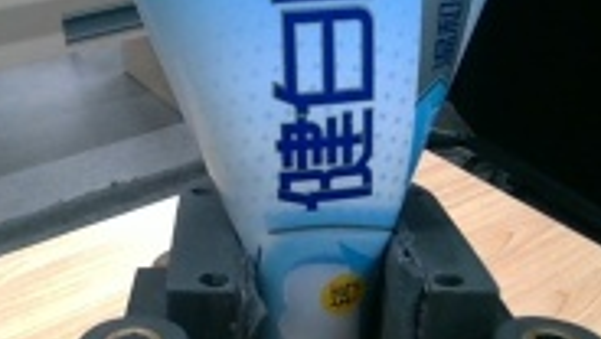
What distance is the surface at column 21, row 180 from the camera at?
A. 1.70 m
B. 0.51 m
C. 0.93 m
=> A. 1.70 m
What's the range from the camera to the surface at column 560, row 174?
A. 0.39 m
B. 0.94 m
C. 0.60 m
D. 1.47 m
=> D. 1.47 m
How far from the camera would you say the surface at column 534, row 122 is?
A. 1.48 m
B. 2.14 m
=> A. 1.48 m
How far into the scene is the surface at column 406, row 259, counting from the camera?
A. 0.30 m
B. 0.09 m
C. 0.16 m
D. 0.05 m
=> B. 0.09 m
Guess how far the surface at column 540, row 17 is from the lens.
A. 1.36 m
B. 0.70 m
=> A. 1.36 m
Seen from the camera, which is farther off, the surface at column 63, row 174 or the surface at column 311, row 298?
A. the surface at column 311, row 298
B. the surface at column 63, row 174
=> B. the surface at column 63, row 174
